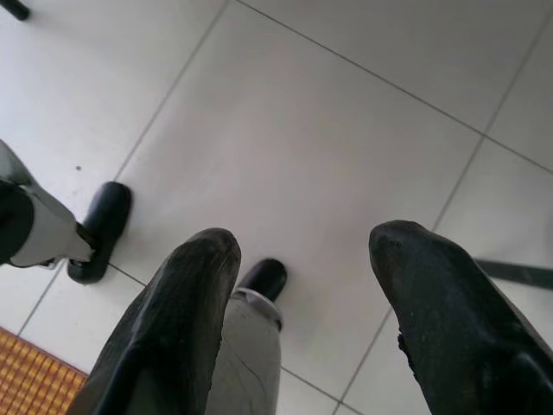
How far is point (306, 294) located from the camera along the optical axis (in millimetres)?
655

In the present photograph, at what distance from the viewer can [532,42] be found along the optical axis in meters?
0.755

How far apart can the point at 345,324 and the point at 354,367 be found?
0.077 meters

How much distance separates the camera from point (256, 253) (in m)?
0.664

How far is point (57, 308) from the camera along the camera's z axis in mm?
661

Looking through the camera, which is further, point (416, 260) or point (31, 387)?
point (31, 387)

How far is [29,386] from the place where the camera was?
63.6 centimetres

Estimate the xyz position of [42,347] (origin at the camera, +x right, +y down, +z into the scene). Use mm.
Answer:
(-432, 268, 648)

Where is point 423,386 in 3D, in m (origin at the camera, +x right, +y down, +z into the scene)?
(0.031, 0.039, 0.074)

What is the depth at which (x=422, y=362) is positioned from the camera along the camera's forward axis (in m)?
0.074

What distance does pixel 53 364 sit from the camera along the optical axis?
2.106ft

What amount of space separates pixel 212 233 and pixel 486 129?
758 millimetres

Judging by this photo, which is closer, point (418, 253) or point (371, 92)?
point (418, 253)

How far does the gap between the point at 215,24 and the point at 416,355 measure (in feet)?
2.592

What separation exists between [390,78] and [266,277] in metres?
0.471

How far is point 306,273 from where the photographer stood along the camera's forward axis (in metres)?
0.658

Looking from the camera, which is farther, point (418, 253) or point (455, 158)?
point (455, 158)

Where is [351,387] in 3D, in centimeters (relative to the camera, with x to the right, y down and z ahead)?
(13.8, 33.8, 63.7)

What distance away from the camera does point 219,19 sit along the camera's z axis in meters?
0.737

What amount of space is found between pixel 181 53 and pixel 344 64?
339 mm

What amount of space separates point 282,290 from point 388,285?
0.578 metres
